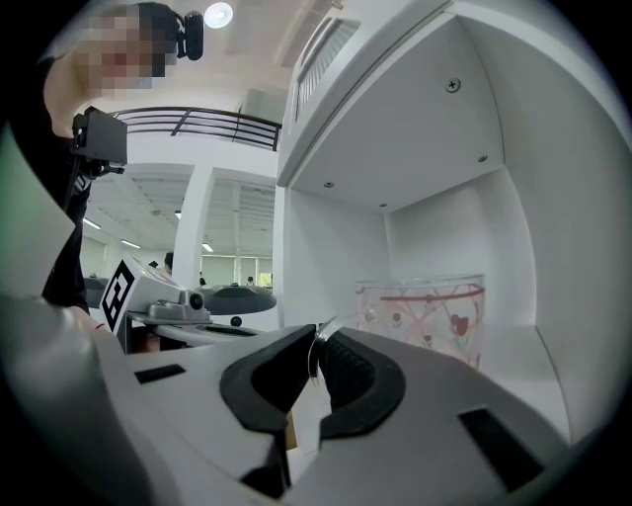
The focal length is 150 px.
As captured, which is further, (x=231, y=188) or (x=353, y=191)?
(x=231, y=188)

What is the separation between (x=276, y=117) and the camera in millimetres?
2139

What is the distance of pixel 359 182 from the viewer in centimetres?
20.6

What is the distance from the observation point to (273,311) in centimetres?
77.3

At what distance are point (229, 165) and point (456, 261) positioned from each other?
208.0 cm

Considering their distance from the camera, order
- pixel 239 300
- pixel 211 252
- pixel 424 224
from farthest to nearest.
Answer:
pixel 211 252 → pixel 239 300 → pixel 424 224

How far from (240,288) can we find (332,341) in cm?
75.6

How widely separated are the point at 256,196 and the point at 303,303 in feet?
8.119

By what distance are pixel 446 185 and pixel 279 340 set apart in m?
0.310

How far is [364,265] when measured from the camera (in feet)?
0.870

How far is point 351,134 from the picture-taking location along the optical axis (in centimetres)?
12.6

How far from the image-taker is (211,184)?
4.810 ft

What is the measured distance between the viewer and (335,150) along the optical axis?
149mm

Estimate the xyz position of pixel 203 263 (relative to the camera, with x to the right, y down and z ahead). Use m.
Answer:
(-3.611, 0.333, 4.083)

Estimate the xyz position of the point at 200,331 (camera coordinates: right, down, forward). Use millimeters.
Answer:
(-91, 62, 92)

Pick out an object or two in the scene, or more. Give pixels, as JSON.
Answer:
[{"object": "cup", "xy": [423, 314]}]

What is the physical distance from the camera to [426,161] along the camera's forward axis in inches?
5.92

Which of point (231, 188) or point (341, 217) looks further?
point (231, 188)
